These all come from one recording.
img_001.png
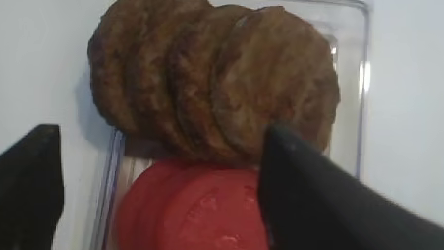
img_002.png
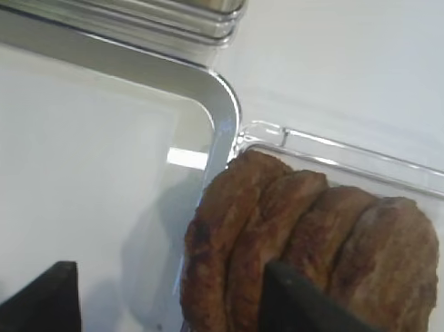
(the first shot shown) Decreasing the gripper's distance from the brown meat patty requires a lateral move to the left.
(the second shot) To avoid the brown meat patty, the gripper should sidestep left.
